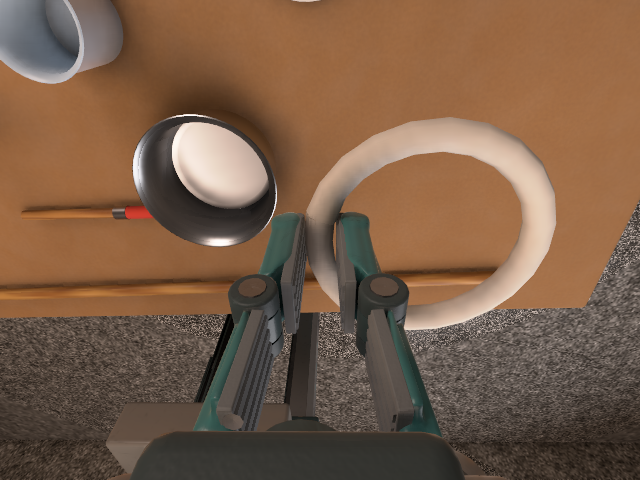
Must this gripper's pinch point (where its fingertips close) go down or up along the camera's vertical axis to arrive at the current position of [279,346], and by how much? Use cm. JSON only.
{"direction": "down", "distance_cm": 2.8}

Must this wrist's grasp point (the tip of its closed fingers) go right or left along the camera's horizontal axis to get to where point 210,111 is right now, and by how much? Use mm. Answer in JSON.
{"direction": "left", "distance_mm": 141}

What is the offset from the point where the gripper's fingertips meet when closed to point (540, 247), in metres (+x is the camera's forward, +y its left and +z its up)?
(0.000, -0.088, 0.004)

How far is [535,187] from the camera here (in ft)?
0.40

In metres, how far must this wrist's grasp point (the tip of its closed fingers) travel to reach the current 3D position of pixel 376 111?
0.37

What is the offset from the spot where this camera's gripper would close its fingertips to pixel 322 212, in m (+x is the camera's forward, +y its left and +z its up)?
(-0.005, -0.001, 0.017)

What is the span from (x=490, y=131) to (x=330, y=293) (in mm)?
90

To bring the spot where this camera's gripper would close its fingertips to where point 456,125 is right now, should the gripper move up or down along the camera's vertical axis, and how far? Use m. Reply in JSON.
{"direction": "up", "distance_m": 0.045}

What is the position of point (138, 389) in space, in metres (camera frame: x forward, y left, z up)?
(2.182, 1.158, -0.954)

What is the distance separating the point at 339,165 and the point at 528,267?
91mm

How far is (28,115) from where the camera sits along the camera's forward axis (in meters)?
0.47

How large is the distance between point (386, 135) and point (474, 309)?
92 millimetres

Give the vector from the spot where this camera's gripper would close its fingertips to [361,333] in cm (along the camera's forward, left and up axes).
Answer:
(-2.9, -1.3, -2.2)

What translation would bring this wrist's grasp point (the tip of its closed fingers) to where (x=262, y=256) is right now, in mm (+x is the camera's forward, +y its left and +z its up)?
(455, 100, -22)

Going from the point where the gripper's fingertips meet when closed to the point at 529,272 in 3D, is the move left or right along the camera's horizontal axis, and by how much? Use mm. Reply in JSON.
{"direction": "right", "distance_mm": 88}

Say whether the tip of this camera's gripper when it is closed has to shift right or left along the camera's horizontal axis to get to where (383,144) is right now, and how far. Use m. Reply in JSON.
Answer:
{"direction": "right", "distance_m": 0.022}

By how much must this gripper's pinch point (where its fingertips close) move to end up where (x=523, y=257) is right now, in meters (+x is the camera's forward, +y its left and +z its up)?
(0.005, -0.084, -0.001)

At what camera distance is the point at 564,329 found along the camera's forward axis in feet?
5.78

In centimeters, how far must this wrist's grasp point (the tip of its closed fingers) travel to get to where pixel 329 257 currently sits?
0.9

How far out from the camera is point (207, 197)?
52.7 centimetres
